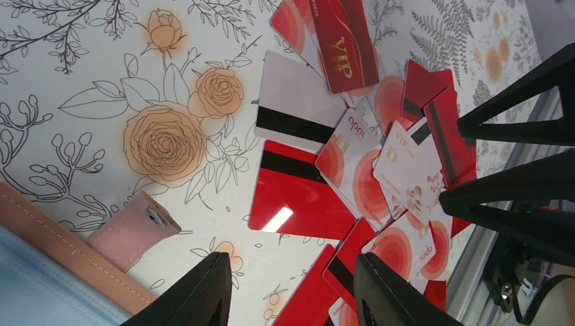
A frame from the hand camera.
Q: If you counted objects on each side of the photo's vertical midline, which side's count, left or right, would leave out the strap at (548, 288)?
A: Left.
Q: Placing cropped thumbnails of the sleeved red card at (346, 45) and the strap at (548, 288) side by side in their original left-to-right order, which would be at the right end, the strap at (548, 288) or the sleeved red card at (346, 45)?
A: The strap.
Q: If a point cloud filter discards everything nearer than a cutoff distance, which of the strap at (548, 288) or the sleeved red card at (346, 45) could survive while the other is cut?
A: The strap.
